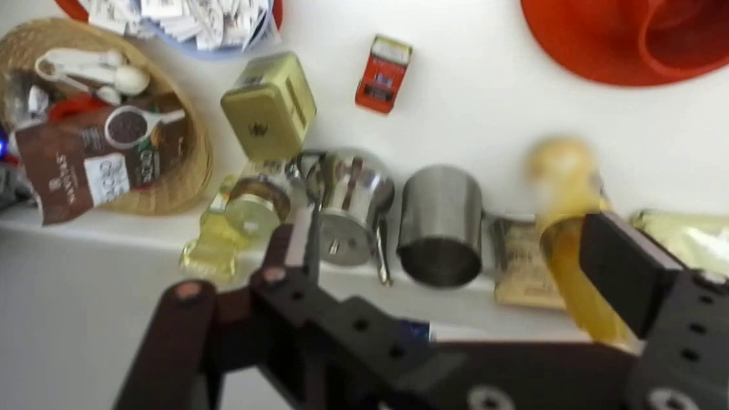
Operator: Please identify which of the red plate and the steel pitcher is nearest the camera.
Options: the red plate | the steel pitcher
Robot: the red plate
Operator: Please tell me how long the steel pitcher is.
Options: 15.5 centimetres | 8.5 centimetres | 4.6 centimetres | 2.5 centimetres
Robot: 15.5 centimetres
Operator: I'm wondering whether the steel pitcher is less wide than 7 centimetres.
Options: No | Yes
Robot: No
